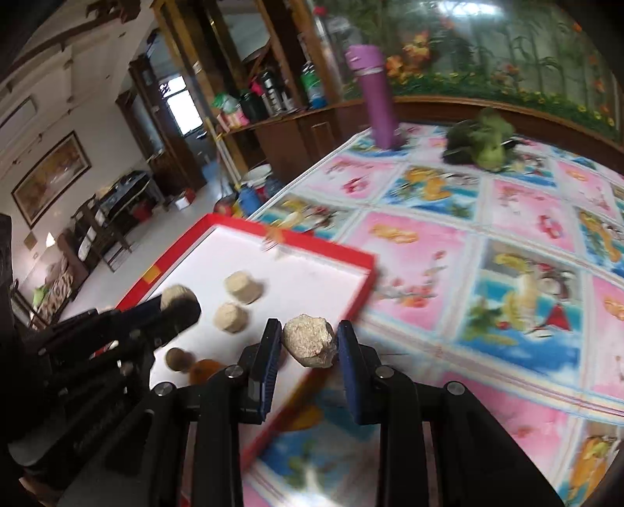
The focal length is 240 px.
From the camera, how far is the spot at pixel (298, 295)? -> Approximately 220 millimeters.
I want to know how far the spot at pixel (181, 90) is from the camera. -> Approximately 3517 millimeters.
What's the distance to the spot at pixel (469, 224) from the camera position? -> Approximately 221 millimeters.
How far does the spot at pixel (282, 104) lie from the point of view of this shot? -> Approximately 1439 millimeters.
